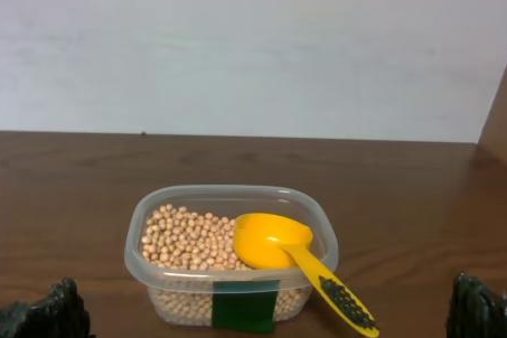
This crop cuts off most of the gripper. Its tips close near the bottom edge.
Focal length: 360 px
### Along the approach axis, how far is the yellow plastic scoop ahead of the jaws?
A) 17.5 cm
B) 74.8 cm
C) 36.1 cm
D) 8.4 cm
A)

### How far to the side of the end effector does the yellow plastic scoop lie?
Right by 0.8 cm

